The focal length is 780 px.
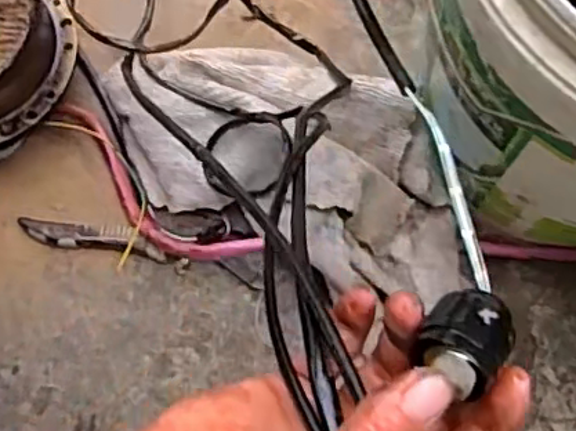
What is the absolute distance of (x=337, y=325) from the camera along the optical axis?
270 millimetres

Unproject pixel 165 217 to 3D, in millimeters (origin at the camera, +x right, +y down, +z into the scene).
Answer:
(-85, 1, 542)

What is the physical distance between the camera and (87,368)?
522 millimetres

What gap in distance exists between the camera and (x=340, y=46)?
23.50 inches

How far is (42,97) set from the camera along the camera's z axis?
20.75 inches

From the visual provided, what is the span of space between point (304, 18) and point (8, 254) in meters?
0.280

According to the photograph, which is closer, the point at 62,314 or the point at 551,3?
the point at 551,3

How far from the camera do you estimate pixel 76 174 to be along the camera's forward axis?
0.559 m

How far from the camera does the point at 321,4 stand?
604 mm

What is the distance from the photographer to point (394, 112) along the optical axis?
508 mm

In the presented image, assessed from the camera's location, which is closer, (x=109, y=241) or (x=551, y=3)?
(x=551, y=3)

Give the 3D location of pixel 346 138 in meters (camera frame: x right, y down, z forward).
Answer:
(0.039, -0.052, 0.527)

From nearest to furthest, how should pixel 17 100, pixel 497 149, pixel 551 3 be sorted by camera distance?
pixel 551 3 < pixel 497 149 < pixel 17 100

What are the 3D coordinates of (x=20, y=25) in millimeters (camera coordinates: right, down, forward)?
(-170, -121, 498)

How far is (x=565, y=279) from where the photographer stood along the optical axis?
55.3cm

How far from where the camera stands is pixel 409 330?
0.806 feet

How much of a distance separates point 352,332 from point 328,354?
12mm

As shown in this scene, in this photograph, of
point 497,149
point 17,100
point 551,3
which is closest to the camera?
point 551,3

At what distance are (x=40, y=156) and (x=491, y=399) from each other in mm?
410

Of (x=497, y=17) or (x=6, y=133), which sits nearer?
(x=497, y=17)

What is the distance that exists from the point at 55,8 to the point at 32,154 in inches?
4.08

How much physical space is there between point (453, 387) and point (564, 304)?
351mm

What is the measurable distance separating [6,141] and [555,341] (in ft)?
1.302
